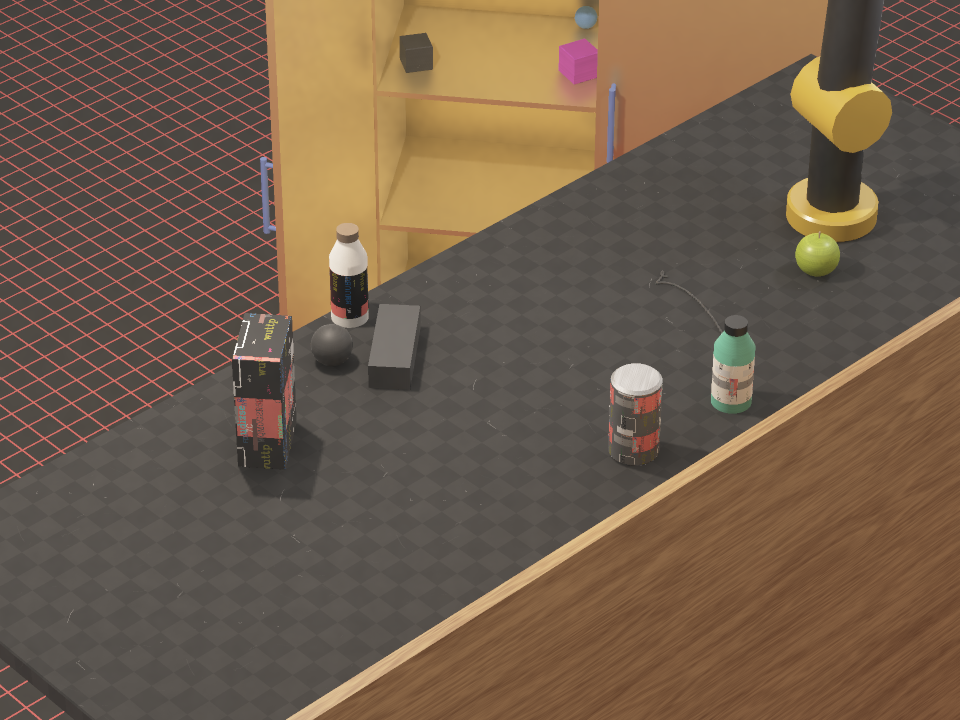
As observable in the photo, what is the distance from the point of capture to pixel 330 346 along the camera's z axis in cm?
405.2

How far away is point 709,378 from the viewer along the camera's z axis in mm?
4070

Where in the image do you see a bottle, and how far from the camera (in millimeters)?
[733,367], 3964 millimeters

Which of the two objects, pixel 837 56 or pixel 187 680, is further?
pixel 837 56

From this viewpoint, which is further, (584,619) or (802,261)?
(802,261)

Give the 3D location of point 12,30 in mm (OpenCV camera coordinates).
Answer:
(-989, -697, 6435)

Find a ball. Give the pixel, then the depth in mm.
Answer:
(331,345), 4052 mm

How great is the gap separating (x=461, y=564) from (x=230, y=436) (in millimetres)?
395

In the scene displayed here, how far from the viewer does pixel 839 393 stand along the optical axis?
3788mm

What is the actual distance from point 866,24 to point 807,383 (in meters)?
0.50

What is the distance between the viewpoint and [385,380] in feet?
13.26

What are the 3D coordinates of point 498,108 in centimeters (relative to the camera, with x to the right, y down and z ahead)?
(3.4, -45.6, 552.0)

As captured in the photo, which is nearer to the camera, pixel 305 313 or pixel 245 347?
pixel 245 347

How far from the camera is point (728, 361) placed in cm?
396.0

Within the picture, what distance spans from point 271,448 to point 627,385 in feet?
1.52

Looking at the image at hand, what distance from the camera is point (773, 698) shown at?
158.48 inches

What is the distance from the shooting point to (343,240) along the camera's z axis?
4.09 meters

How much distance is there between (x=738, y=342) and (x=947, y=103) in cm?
239.6

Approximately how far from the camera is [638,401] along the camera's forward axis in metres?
3.85
